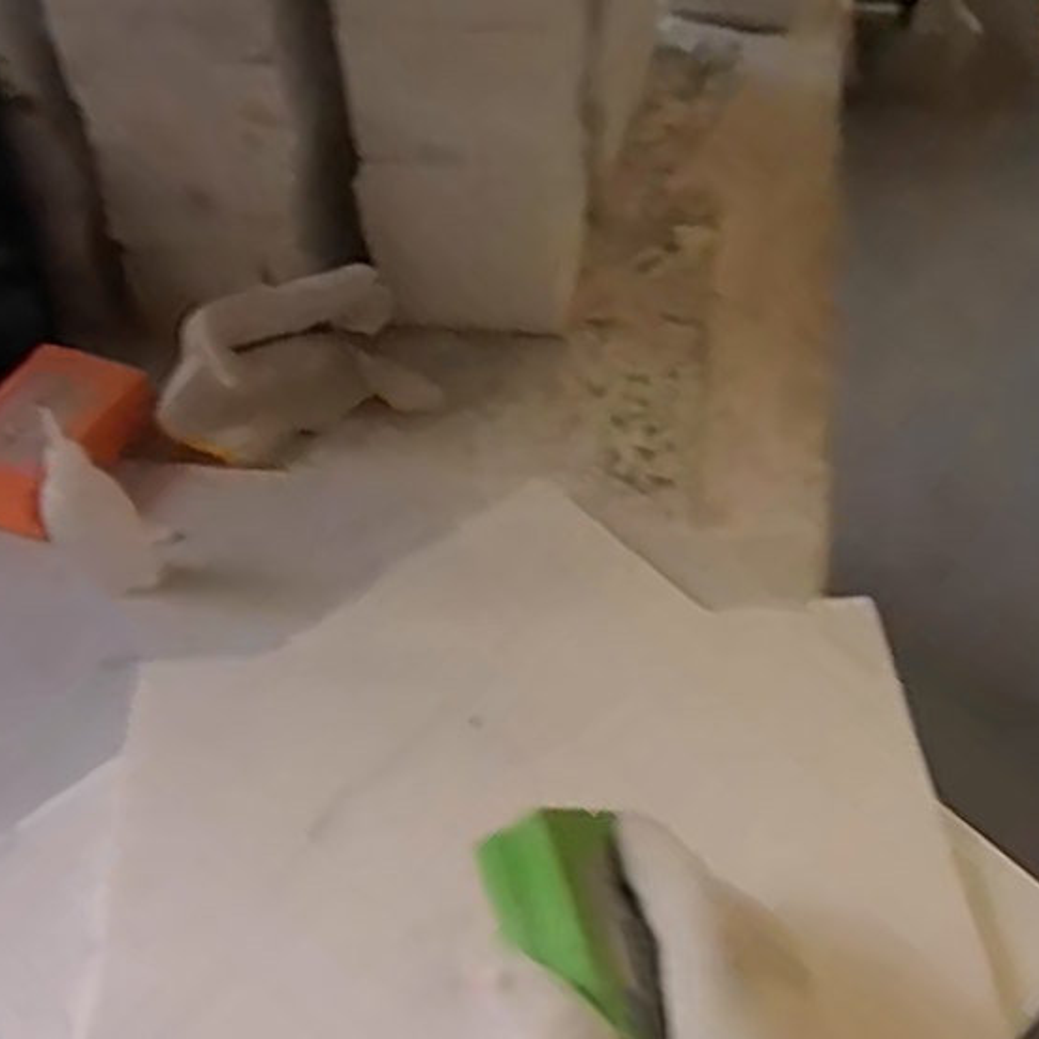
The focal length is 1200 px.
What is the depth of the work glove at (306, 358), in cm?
60.1
